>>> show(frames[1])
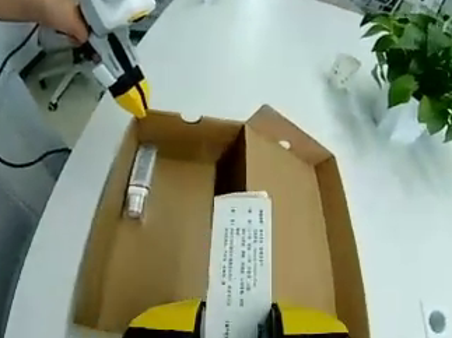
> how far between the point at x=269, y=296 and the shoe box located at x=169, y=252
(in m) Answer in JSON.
{"estimate_m": 0.264}
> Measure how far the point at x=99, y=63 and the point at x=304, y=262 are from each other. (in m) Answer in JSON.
{"estimate_m": 0.352}
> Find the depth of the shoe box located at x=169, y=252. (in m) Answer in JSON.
{"estimate_m": 0.356}
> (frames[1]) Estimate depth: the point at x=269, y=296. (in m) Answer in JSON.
{"estimate_m": 0.113}
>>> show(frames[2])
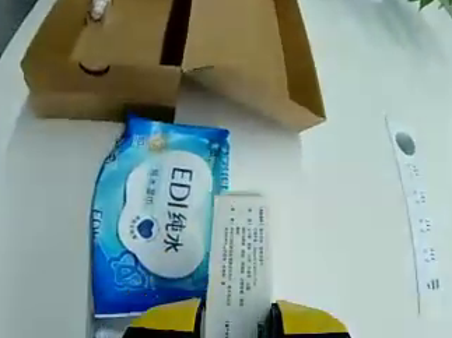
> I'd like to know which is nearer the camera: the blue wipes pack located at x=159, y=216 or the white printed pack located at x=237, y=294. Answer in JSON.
{"estimate": "white printed pack"}
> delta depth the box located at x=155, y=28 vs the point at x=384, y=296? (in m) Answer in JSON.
{"estimate_m": 0.085}
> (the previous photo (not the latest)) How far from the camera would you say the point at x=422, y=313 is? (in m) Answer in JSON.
{"estimate_m": 0.344}
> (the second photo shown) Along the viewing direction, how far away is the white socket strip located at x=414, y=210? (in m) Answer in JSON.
{"estimate_m": 0.343}
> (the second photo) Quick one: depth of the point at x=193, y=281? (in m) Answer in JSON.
{"estimate_m": 0.222}
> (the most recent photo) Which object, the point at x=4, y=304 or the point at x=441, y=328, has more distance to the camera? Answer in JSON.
{"estimate": "point at x=441, y=328"}
